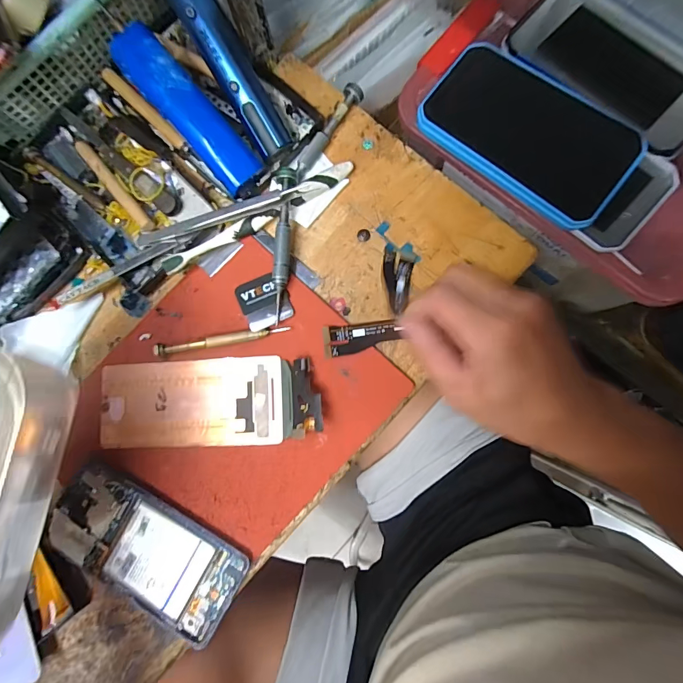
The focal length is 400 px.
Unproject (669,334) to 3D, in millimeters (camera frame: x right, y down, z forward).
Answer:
(331, -7, 406)

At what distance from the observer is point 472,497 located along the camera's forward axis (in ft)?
1.40

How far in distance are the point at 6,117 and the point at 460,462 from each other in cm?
52.9

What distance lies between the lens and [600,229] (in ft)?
1.14

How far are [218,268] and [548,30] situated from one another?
36.7 centimetres

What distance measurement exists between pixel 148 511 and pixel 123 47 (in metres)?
0.34

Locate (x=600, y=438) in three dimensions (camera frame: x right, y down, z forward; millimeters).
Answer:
(159, 60, 248)

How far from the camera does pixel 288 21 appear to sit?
46.3 centimetres

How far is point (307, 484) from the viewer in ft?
1.03

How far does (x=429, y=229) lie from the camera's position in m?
0.34

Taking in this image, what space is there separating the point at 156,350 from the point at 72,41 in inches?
9.79

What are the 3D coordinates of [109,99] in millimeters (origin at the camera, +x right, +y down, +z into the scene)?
(-208, -218, 362)

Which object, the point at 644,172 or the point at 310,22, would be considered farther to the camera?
the point at 310,22

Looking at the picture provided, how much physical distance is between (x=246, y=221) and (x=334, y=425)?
0.18 m

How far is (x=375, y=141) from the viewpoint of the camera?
346 millimetres

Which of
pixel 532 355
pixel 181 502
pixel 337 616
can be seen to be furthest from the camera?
pixel 337 616

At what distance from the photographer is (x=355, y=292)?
33.5cm

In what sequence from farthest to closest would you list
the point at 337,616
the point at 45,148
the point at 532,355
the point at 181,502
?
the point at 337,616, the point at 45,148, the point at 181,502, the point at 532,355

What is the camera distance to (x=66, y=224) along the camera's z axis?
0.34 meters

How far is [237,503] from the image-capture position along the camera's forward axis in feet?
1.04

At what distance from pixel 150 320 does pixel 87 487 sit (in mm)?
142

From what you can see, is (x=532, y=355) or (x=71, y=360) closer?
(x=532, y=355)
